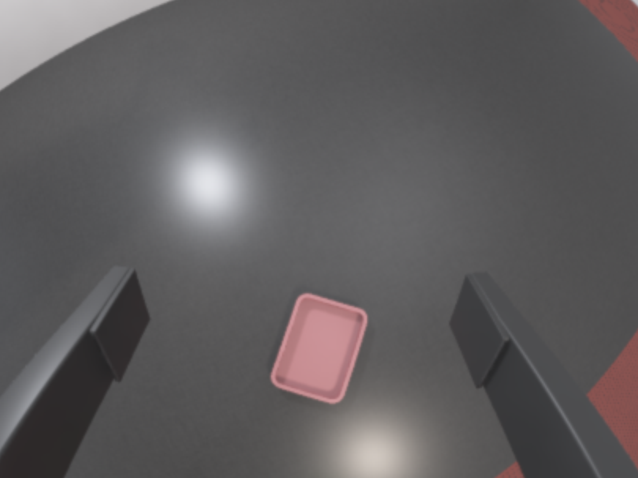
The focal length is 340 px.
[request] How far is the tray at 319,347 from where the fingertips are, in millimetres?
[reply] The fingertips are 311mm from the tray at 319,347.
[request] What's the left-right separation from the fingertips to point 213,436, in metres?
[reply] About 0.099m to the left.
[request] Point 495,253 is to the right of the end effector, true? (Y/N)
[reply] Y
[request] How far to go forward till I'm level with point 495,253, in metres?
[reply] 0.273m from the fingertips.
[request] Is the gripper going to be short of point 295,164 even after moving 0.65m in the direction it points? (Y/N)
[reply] N
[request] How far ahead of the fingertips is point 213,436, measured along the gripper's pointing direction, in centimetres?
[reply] 10.8cm along the approach axis.
